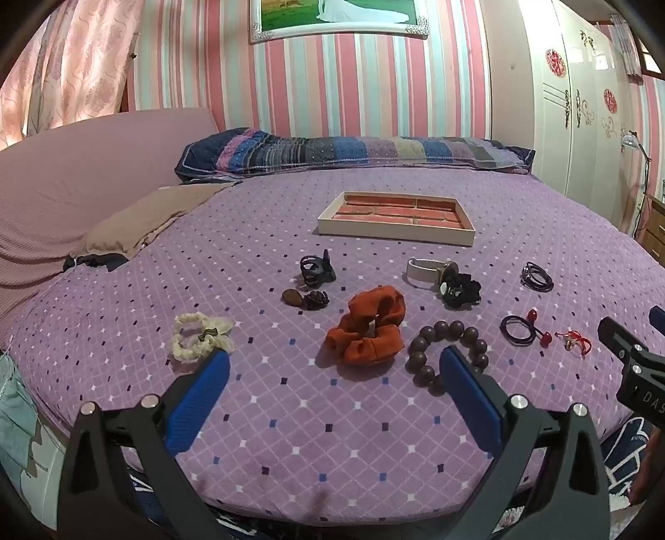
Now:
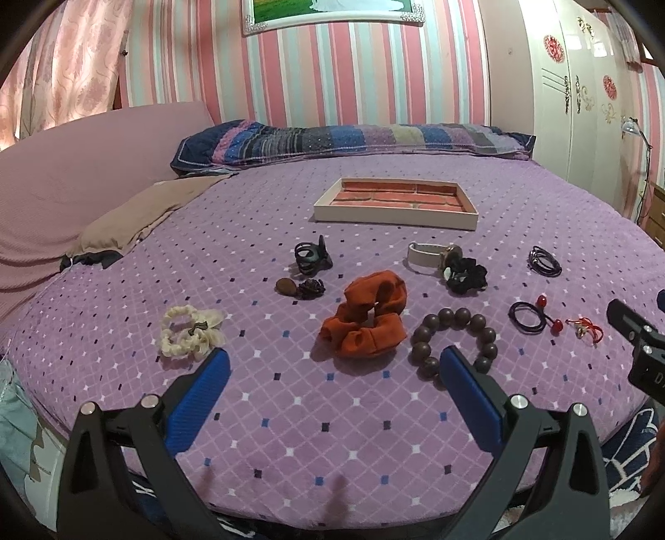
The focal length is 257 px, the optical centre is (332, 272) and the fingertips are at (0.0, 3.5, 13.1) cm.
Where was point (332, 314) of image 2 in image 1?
[336, 324]
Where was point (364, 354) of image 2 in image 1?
[365, 362]
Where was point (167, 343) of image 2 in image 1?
[178, 348]
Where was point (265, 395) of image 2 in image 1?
[273, 398]
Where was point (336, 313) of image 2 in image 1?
[339, 324]
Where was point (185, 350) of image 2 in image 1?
[195, 355]
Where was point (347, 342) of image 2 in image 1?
[349, 351]
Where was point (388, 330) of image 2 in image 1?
[388, 340]
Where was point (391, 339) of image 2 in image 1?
[390, 348]
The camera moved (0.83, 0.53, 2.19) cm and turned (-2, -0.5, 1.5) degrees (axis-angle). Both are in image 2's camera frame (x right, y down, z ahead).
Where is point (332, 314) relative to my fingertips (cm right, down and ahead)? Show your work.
Match in image 1: (336, 324)
Lens distortion: small
Without the rotation = (336, 324) rotated by (2, 0.5, -1.5) degrees = (339, 315)
Shift in x = 339 - 332 = 7 px, too small to triangulate
Depth by eye ≈ 29.0 cm
Right of the camera = (x - centre x) × depth / focal length = (332 - 332) × 29.0 / 257 = 0.0 cm
Down from the camera = (y - centre y) × depth / focal length = (314 - 272) × 29.0 / 257 = 4.7 cm
From the fingertips = (right, down, depth) - fingertips = (0.0, 4.7, 29.0) - (0.0, 3.5, 13.1) = (0.0, 1.2, 15.9) cm
Between the fingers? no
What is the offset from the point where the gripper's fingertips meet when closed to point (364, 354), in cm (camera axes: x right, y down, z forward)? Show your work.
Match in image 1: (365, 362)
Lens distortion: small
Without the rotation = (365, 362) rotated by (2, 0.5, -1.5) degrees = (369, 351)
Shift in x = 369 - 364 = 5 px, too small to triangulate
Depth by eye ≈ 22.2 cm
Right of the camera ≈ 2.9 cm
Down from the camera ≈ 7.4 cm
From the fingertips = (right, down, depth) - fingertips = (2.9, 7.4, 22.2) - (0.0, 3.5, 13.1) = (2.9, 3.9, 9.1) cm
Between the fingers? no
